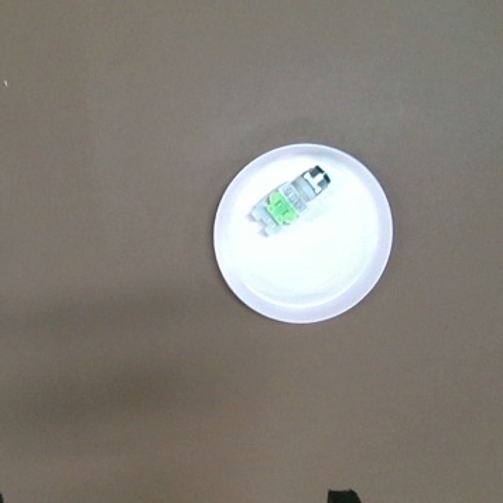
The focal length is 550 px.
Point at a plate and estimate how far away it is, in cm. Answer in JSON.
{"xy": [310, 271], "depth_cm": 58.8}
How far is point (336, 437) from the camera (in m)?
0.62
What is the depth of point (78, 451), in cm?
63.4
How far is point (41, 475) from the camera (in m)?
0.64
